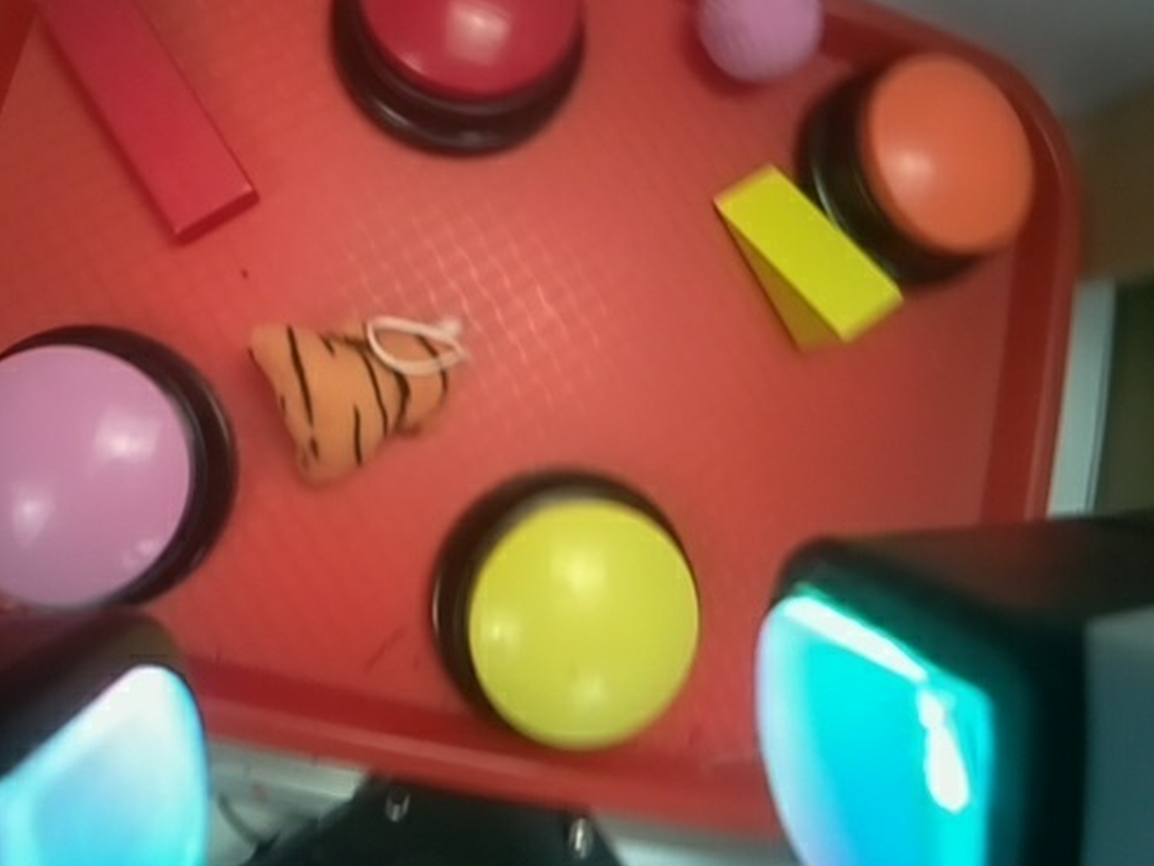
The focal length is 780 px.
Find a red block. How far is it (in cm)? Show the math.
Location: (187, 170)
Edge pixels: (106, 124), (182, 76)
Span in pixels = sqrt((182 - 106)^2 + (124 - 76)^2) = 90 px
Physical span ≈ 2.7 cm
Depth = focal length * physical span / span in pixels = 780 * 2.7 / 90 = 23.4 cm
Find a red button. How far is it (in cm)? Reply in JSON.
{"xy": [469, 5], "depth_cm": 23.1}
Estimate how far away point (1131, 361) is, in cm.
30.7
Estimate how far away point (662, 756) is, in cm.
26.3
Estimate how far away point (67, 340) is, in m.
0.218
